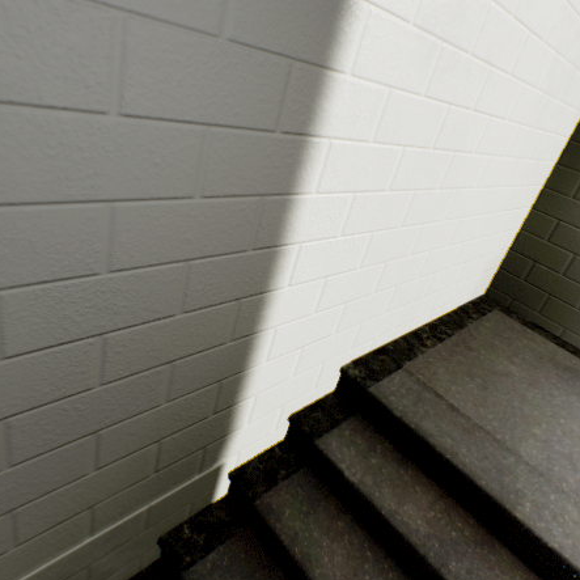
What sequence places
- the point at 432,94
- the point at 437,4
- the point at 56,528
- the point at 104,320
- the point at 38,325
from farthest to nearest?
the point at 432,94 > the point at 56,528 > the point at 437,4 > the point at 104,320 > the point at 38,325

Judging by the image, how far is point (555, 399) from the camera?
2291 mm

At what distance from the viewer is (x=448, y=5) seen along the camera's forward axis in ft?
3.89

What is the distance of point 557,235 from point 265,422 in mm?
2430

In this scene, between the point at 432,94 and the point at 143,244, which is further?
the point at 432,94

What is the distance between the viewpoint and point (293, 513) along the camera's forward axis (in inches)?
69.4

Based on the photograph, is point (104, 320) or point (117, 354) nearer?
point (104, 320)

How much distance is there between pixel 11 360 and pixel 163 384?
1.42 ft

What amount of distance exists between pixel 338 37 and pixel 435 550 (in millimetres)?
1742

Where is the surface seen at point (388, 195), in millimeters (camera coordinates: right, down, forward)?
(369, -355, 1530)

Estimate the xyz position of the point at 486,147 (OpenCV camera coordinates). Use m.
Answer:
(0.92, -0.67, 1.89)

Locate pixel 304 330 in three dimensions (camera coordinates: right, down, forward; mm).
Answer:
(61, 154, 1646)

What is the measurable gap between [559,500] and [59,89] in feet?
7.01

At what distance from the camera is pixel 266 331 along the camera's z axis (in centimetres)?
147

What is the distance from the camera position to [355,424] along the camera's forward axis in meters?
2.02

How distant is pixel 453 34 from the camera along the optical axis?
4.19 feet

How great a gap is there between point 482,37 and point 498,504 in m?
1.73

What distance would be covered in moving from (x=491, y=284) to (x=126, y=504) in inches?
114

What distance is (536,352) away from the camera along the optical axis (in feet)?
8.84

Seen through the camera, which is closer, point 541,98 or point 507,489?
point 507,489

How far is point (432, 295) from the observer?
2.47 meters

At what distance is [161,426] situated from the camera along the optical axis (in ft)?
4.45

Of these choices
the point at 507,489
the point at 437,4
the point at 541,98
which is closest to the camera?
the point at 437,4
